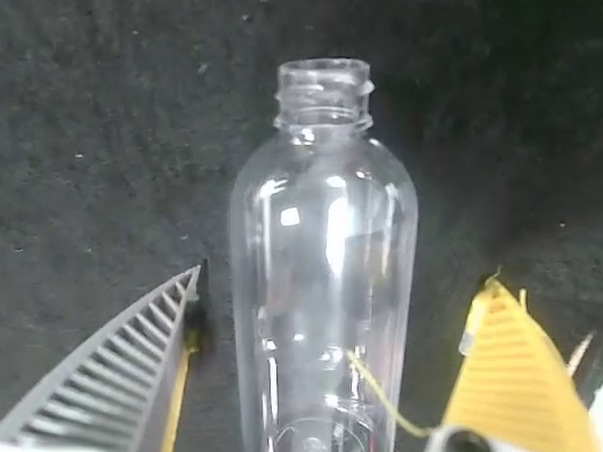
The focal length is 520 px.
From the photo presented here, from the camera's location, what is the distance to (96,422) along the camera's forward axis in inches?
3.30

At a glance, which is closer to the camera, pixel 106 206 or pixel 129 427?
pixel 129 427

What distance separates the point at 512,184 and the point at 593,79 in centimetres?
2.9

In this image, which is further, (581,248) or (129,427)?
(581,248)

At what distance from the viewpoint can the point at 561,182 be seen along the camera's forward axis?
0.130m

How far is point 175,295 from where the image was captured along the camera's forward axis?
0.119 m

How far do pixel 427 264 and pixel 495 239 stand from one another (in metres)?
0.018

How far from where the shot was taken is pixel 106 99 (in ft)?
0.484

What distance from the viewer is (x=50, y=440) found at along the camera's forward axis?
79 mm

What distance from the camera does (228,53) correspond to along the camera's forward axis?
0.136 metres

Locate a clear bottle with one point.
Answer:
(322, 309)

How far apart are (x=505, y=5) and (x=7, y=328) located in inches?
7.63

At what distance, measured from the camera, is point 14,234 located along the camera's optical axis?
174mm

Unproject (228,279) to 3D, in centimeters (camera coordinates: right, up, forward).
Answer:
(-2.3, -1.7, 16.2)

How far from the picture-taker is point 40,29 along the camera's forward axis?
144mm

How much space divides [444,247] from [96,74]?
109mm

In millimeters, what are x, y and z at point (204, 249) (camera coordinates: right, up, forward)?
(-30, -7, 159)

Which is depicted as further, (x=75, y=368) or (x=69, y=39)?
(x=69, y=39)
